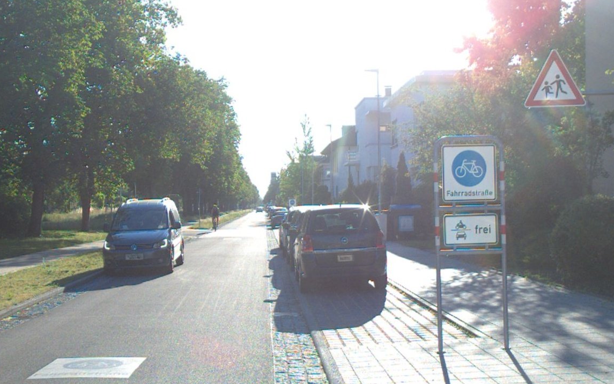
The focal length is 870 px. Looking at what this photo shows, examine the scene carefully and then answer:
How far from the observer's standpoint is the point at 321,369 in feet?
29.3

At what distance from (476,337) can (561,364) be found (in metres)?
1.69

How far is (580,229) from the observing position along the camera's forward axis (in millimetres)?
15018

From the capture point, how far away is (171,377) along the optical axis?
27.1ft

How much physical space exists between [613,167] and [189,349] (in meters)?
14.3

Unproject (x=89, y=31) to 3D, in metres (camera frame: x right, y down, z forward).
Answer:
(-7.21, -5.06, 28.61)

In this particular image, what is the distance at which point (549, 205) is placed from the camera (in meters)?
22.2

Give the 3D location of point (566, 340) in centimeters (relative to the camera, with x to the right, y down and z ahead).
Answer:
(289, 158, 976)

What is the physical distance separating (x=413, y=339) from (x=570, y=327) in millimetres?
1885

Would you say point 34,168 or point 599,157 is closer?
point 599,157

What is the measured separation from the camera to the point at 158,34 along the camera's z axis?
4371 centimetres

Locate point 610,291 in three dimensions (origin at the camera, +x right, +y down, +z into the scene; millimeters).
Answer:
(4816, 1508, 13926)

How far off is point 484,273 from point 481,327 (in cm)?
750

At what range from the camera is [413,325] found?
38.5 ft

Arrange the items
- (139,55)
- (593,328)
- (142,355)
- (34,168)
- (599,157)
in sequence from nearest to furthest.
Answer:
(142,355), (593,328), (599,157), (34,168), (139,55)

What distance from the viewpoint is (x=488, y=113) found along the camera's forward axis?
23774 mm

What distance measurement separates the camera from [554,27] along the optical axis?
35095mm

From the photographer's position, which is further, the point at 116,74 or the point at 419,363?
the point at 116,74

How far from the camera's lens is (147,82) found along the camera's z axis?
145 feet

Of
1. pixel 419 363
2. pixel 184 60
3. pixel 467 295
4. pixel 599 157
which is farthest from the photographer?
pixel 184 60

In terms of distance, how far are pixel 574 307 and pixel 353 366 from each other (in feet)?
15.5

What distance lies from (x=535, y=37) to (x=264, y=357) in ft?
97.1

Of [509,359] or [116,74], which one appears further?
[116,74]
